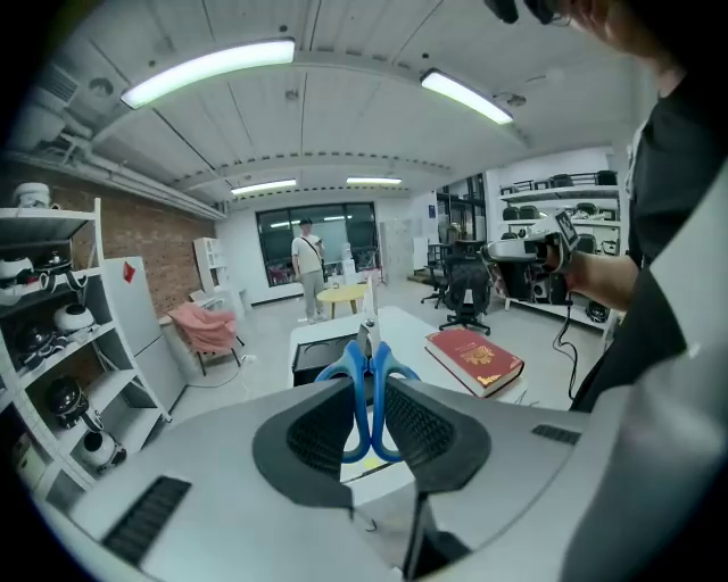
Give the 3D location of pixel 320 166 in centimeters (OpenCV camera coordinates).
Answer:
(-86.2, -235.1, 268.2)

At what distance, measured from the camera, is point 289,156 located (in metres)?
2.367

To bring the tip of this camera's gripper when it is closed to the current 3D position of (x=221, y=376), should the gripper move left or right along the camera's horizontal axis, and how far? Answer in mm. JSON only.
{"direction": "left", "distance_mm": 1806}

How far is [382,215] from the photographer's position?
5245 mm

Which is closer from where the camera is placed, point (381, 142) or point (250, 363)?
point (250, 363)

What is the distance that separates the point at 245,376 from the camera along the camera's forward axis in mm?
1679

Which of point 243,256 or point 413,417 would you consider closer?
point 413,417

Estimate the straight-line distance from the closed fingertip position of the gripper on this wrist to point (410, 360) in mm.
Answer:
499

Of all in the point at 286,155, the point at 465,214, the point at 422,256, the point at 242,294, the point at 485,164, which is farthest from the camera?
the point at 465,214

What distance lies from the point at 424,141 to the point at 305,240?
269.6cm

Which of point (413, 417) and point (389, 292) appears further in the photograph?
point (389, 292)

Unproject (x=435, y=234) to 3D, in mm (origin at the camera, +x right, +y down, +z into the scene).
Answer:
(2558, -2229, 6026)

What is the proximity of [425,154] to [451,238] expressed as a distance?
4.151m

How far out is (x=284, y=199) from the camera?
4.262 metres

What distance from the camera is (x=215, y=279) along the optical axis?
3384 mm

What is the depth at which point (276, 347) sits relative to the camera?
2.327 m

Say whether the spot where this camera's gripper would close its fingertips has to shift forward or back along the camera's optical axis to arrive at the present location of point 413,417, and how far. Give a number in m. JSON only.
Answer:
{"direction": "back", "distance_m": 0.040}

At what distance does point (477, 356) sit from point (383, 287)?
14.624 feet

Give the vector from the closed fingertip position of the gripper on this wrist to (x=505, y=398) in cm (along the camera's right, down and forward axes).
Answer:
(35.3, 22.0, 22.3)

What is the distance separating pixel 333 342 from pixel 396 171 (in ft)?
14.347

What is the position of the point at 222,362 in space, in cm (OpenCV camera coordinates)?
(-205.7, 97.4, 192.4)

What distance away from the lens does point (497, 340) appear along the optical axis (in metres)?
1.783

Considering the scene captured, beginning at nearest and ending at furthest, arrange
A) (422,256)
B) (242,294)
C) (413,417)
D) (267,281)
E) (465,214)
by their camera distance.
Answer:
(413,417) < (242,294) < (267,281) < (422,256) < (465,214)

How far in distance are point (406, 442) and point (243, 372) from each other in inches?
96.68

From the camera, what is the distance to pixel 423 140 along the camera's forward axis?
7.499 ft

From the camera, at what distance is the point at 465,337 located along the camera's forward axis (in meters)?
0.554

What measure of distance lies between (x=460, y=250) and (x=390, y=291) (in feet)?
9.278
